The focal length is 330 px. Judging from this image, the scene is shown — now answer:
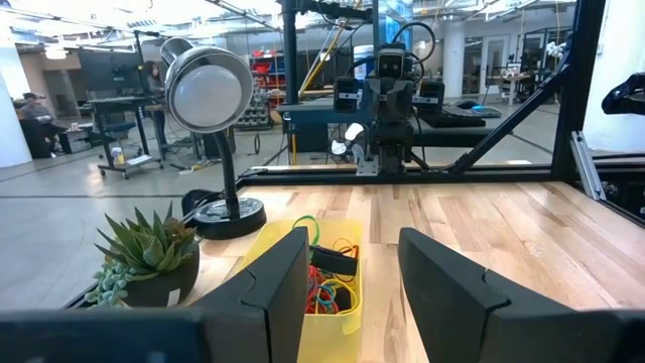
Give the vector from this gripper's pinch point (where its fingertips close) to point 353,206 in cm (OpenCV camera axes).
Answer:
(3.7, 1.7, 44.0)

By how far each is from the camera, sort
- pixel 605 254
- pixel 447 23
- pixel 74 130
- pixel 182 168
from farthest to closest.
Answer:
pixel 74 130 → pixel 447 23 → pixel 182 168 → pixel 605 254

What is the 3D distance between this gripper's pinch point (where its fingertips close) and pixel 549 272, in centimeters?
37.0

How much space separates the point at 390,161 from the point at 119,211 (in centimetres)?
240.6

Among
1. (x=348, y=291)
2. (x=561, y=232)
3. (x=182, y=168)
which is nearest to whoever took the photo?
(x=348, y=291)

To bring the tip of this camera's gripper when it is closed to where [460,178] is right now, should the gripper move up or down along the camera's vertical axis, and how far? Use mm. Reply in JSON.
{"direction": "up", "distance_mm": 30}

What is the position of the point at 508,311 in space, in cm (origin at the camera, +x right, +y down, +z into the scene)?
(3.2, 2.2, 5.7)

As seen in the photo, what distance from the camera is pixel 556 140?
24.84 inches

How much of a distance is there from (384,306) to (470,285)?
0.948ft

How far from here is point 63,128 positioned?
3736mm

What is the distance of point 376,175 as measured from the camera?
26.08 inches

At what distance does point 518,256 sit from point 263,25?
3.833 metres

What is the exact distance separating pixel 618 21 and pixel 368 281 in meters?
3.516

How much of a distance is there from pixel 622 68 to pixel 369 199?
3176mm

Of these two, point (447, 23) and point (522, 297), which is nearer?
point (522, 297)

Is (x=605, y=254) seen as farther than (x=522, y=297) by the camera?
Yes

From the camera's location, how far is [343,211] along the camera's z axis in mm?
537

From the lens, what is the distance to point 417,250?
0.291ft

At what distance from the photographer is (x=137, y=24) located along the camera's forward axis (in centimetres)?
359.1

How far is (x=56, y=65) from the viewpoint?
3.580 metres

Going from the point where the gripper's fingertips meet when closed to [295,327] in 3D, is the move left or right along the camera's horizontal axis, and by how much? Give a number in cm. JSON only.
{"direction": "left", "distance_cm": 1.8}

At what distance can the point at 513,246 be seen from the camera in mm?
423

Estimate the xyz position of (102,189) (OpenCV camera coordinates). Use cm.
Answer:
(-194.0, 3.9, 281.3)

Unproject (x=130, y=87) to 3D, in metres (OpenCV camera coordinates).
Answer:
(-1.920, -0.959, 3.187)

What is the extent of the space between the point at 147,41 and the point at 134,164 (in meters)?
1.382

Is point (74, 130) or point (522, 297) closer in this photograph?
point (522, 297)

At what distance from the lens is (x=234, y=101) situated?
48.3 cm
